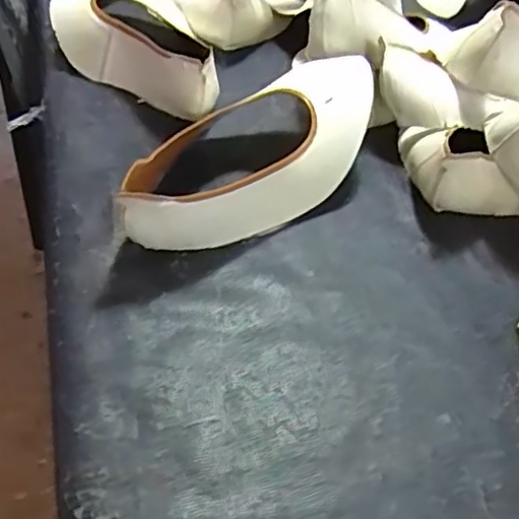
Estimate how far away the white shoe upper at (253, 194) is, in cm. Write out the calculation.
Edge pixels: (119, 231), (374, 82)
Real size: about 23.6 cm
Size in pixels = sqrt((374 - 119)^2 + (231 - 82)^2) = 295 px
Focal length: about 670 px
Distance from the camera = focal length * real size / size in pixels = 670 * 23.6 / 295 = 53.6 cm
